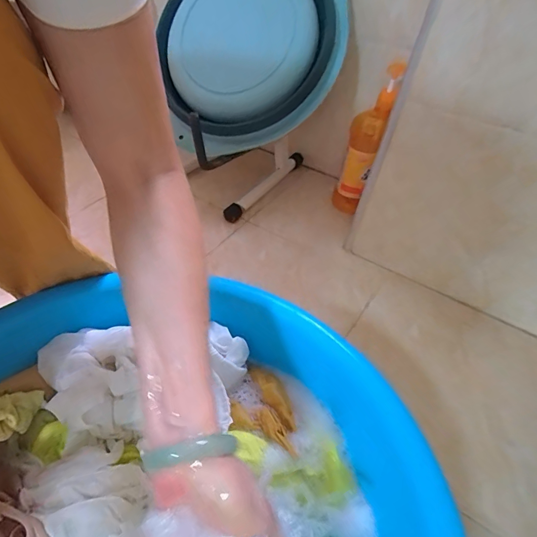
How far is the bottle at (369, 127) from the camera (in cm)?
73.3
